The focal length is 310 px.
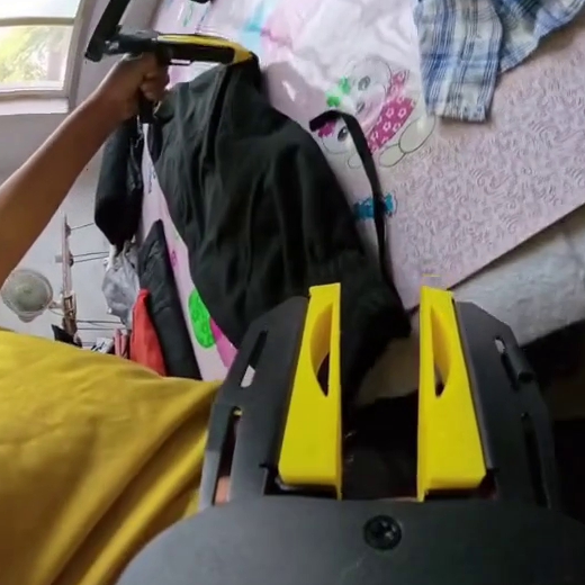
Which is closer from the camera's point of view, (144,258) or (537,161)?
(537,161)

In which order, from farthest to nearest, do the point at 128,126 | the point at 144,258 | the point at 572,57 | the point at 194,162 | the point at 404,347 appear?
the point at 128,126, the point at 144,258, the point at 194,162, the point at 404,347, the point at 572,57

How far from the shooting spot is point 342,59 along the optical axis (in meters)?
0.27

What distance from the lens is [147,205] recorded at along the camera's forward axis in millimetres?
1083

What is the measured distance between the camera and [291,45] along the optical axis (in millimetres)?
334

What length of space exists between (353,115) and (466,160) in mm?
128

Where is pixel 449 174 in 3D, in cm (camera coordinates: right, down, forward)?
(10.4, -8.2, 18.8)

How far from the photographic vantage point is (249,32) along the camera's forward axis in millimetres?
427

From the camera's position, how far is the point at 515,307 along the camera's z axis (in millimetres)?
161

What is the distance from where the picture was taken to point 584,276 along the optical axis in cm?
12.4

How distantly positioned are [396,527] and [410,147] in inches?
9.37

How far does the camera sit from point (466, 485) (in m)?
0.05

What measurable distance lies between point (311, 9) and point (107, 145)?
50.48 inches

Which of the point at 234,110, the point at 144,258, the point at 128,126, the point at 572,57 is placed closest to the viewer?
the point at 572,57

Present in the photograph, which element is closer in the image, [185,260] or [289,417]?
[289,417]

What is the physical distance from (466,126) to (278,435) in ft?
0.69

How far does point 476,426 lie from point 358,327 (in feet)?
0.51

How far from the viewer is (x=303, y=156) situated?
10.38 inches

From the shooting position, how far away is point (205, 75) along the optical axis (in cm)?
49.0

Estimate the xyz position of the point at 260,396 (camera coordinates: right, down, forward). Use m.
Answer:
(-0.009, 0.026, 0.079)

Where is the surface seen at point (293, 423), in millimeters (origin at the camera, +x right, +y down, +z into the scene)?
(-1, 30, 71)

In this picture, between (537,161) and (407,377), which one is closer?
(537,161)

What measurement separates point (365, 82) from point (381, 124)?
0.178ft
